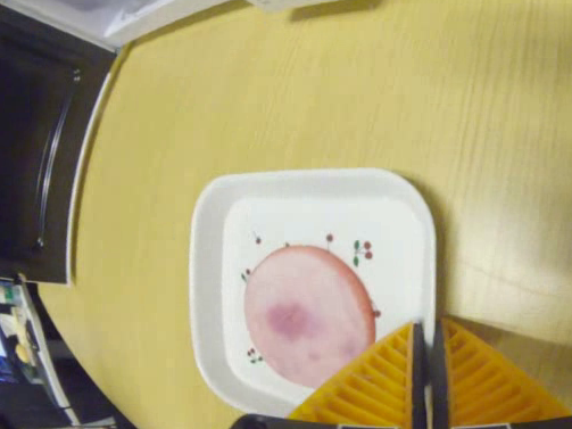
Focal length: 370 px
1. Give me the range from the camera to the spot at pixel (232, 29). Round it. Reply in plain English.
Around 0.26 m.
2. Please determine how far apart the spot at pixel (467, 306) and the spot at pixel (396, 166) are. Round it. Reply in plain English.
I get 0.08 m.
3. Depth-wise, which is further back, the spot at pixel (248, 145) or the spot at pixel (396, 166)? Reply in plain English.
The spot at pixel (248, 145) is farther.
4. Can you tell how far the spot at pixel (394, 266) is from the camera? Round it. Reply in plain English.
Its depth is about 0.15 m.
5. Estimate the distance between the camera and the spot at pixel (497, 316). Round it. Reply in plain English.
The camera is 0.13 m from the spot at pixel (497, 316).
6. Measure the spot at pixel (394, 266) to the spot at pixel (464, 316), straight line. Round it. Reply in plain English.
Somewhere around 0.04 m.
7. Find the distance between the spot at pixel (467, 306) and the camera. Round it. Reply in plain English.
0.13 m, roughly.
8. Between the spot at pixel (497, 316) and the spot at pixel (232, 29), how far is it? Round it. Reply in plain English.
My estimate is 0.29 m.
